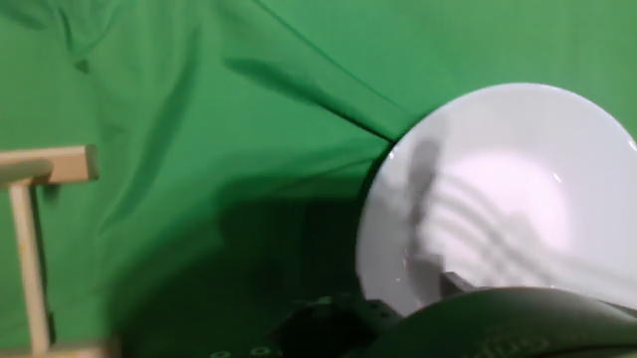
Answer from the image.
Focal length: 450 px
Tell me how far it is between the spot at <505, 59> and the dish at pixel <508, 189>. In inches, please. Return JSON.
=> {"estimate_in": 3.4}
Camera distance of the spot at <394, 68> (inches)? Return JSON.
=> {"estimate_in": 11.3}
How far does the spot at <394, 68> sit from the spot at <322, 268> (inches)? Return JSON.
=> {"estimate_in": 5.4}
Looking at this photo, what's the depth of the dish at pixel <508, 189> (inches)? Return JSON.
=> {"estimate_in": 12.0}
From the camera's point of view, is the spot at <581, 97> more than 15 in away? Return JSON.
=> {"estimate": false}
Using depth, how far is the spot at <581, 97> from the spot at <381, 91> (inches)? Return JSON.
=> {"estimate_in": 4.9}
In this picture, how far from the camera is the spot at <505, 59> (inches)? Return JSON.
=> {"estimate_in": 11.8}
